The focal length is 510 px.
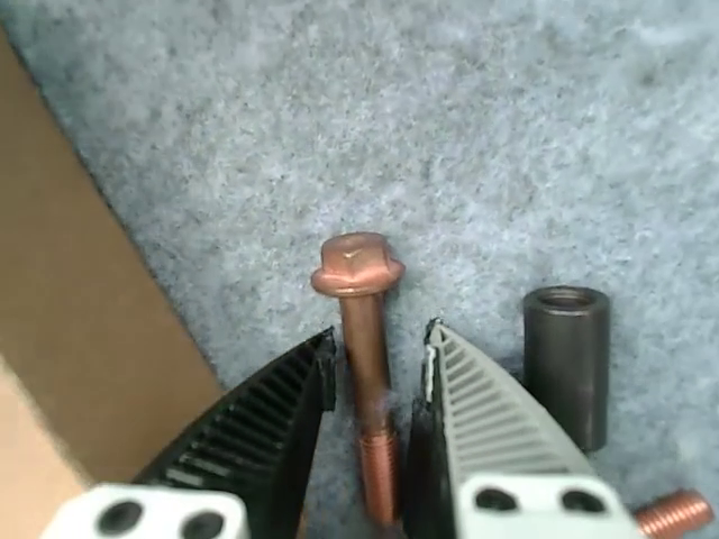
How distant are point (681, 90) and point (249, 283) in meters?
0.098

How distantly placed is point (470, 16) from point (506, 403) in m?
0.075

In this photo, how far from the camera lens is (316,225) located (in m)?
0.111

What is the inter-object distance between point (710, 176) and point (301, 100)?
3.37 inches

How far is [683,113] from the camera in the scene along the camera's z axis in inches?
4.00

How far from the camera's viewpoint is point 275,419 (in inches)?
3.76

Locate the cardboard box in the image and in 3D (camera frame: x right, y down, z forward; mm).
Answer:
(69,337), at (-48, 11, 84)

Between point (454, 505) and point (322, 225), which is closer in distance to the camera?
point (454, 505)

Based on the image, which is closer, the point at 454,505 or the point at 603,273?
the point at 454,505

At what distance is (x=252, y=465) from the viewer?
0.087 m

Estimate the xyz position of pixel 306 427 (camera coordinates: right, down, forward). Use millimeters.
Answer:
(-11, 32, 103)

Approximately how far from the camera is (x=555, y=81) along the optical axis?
0.101 m

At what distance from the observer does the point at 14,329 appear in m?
0.075

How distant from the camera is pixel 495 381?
0.101 m

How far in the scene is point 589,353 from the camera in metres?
0.100

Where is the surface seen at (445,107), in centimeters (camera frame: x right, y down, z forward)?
(1.8, -3.3, 10.3)

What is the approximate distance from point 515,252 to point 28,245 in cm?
9.3

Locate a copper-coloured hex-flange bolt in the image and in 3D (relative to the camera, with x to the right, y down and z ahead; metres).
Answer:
(356, 294), at (0.000, 0.006, 0.106)

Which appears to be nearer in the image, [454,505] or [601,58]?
[454,505]
